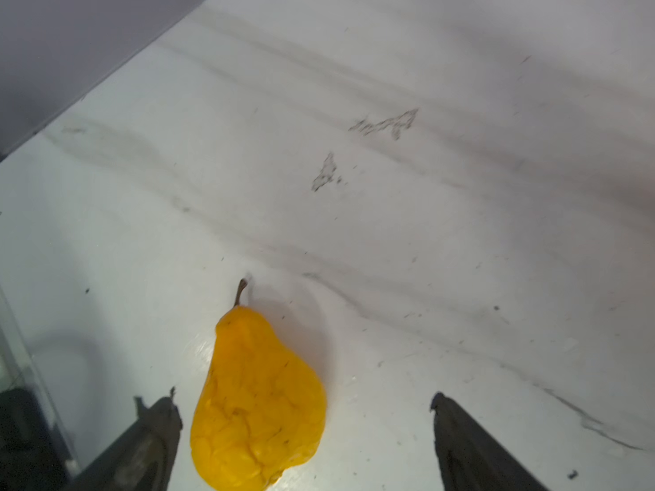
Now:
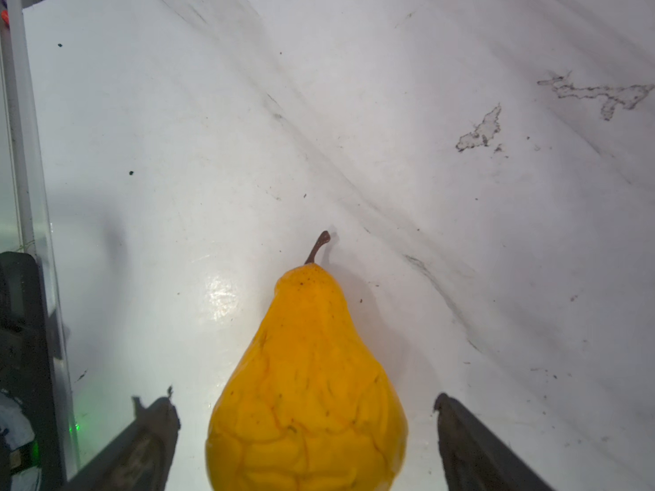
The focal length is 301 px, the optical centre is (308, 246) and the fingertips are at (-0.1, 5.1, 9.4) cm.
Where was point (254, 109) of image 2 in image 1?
[168, 210]
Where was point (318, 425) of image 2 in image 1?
[250, 404]
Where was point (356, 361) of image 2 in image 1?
[272, 357]
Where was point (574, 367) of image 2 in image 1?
[429, 304]
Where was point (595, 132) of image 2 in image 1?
[393, 149]
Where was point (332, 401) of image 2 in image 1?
[257, 387]
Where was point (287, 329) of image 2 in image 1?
[224, 356]
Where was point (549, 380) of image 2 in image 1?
[417, 319]
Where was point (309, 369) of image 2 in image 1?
[241, 374]
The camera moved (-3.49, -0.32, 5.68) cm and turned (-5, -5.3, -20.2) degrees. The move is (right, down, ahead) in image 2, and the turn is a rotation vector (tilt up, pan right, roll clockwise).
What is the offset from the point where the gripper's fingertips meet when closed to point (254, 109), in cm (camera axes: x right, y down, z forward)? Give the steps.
In image 1: (168, 210)
Lens distortion: small, but non-square pixels can throw off triangulation
Depth: about 16.5 cm
Right of the camera: about -3.0 cm
Down from the camera: about -7.0 cm
From the fingertips = (right, down, depth) - fingertips = (-3.0, -7.0, 16.5) - (-0.1, 5.1, 9.4) = (-2.9, -12.1, 7.1) cm
Would closing now pinch that exact spot? no
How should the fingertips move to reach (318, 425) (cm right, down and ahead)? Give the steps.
In image 1: (250, 404)
Lens distortion: small
Without the rotation = (250, 404) rotated by (5, 5.3, 20.2) degrees = (236, 347)
Shift in x = 236 - 318 = -82 px
Pixels from centre = 236 - 308 = -72 px
Depth = (focal length * move right - pixels from centre * move ahead) / shift = (301 * (-3.49) - (-72) * 5.68) / (-82) = (-1050.49 - (-408.96)) / (-82) = -641.53 / (-82) = 7.8 cm
Right of the camera: about 0.3 cm
Down from the camera: about 4.4 cm
From the fingertips = (right, down, depth) - fingertips = (0.3, 4.4, 7.8) - (-0.1, 5.1, 9.4) = (0.4, -0.7, -1.6) cm
Would closing now pinch that exact spot? maybe
